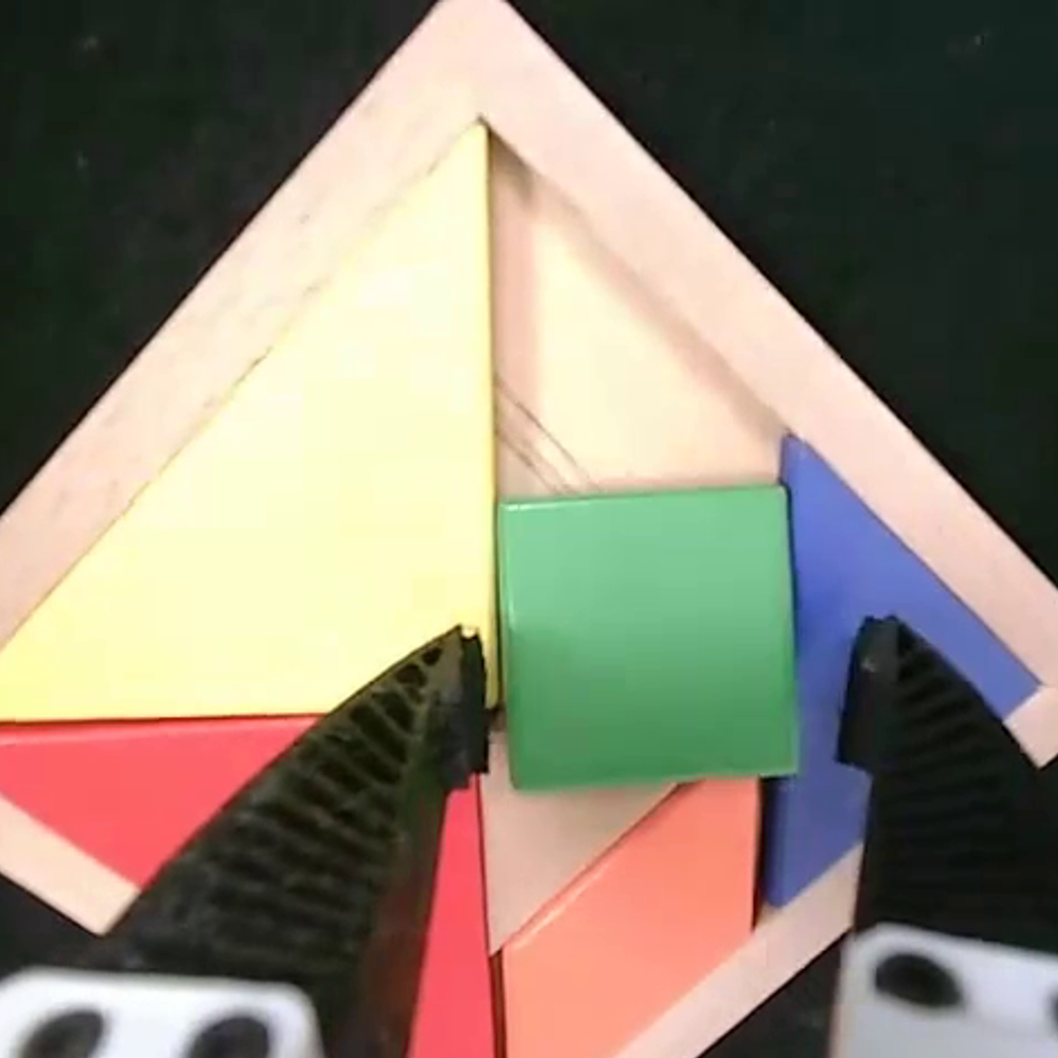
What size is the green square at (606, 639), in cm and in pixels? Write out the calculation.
Physical size ≈ 3.6 cm
Endpoints: (503, 646), (792, 628)
Size in the image = √((792 − 503)² + (646 − 628)²) = 290 px
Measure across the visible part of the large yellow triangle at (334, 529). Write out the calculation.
Physical size ≈ 3.7 cm
Endpoints: (211, 419), (445, 627)
Size in the image = √((445 − 211)² + (627 − 419)²) = 313 px
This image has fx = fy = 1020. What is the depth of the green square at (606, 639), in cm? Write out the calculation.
Depth = focal length × physical size ÷ size in the image = 1020 × 3.6 ÷ 290 = 12.7 cm
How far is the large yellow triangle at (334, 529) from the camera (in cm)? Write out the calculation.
Depth = focal length × physical size ÷ size in the image = 1020 × 3.7 ÷ 313 = 12.1 cm
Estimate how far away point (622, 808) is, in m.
0.14
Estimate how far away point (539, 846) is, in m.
0.14
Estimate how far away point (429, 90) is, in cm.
10.9
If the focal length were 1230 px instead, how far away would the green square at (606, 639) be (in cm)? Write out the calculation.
Depth = focal length × physical size ÷ size in the image = 1230 × 3.6 ÷ 290 = 15.3 cm
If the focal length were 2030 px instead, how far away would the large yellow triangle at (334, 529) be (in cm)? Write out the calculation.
Depth = focal length × physical size ÷ size in the image = 2030 × 3.7 ÷ 313 = 24.0 cm
